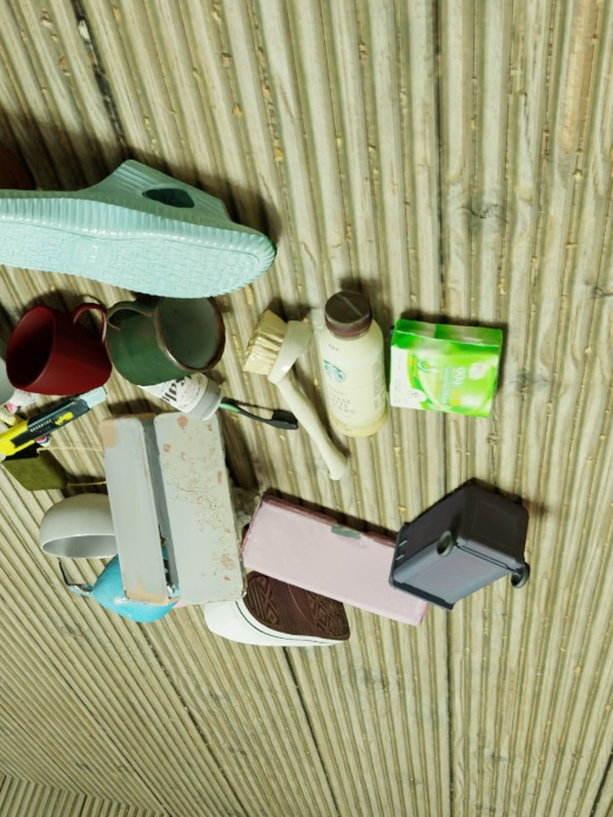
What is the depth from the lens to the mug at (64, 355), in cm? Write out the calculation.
Edges: (5, 364), (111, 364)
Actual span parallel to the image plane ≈ 10.6 cm
Span in the image = 111 - 5 = 106 px
Focal length ≈ 1080 px
Distance = focal length · actual span / span in the image = 1080 · 10.6 / 106 = 108.0 cm
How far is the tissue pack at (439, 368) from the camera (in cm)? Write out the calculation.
Edges: (389, 363), (499, 373)
Actual span parallel to the image plane ≈ 9.8 cm
Span in the image = √((499 - 389)² + (373 - 363)²) = 110 px
Distance = focal length · actual span / span in the image = 1080 · 9.8 / 110 = 96.2 cm
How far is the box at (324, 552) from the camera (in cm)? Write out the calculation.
Edges: (242, 538), (428, 604)
Actual span parallel to the image plane ≈ 24.0 cm
Span in the image = √((428 - 242)² + (604 - 538)²) = 197 px
Distance = focal length · actual span / span in the image = 1080 · 24.0 / 197 = 131.6 cm
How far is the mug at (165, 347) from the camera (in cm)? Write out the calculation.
Edges: (104, 341), (225, 341)
Actual span parallel to the image plane ≈ 11.1 cm
Span in the image = 225 - 104 = 121 px
Distance = focal length · actual span / span in the image = 1080 · 11.1 / 121 = 99.1 cm
